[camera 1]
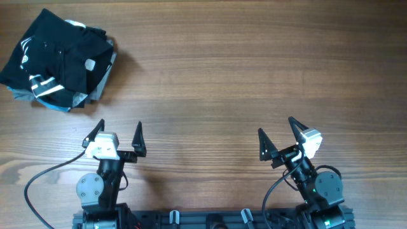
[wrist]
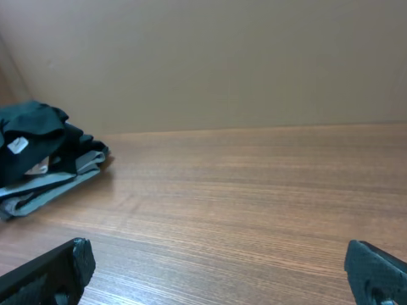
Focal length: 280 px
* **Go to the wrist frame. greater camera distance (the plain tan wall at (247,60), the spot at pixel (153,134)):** The spot at pixel (153,134).
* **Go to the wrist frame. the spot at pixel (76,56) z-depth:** 775 millimeters.
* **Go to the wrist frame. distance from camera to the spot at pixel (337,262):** 281 millimeters.
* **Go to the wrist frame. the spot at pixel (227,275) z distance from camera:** 303 millimeters.
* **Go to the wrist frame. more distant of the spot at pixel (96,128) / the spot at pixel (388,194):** The spot at pixel (96,128).
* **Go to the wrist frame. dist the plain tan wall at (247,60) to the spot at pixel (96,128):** 556 millimeters.
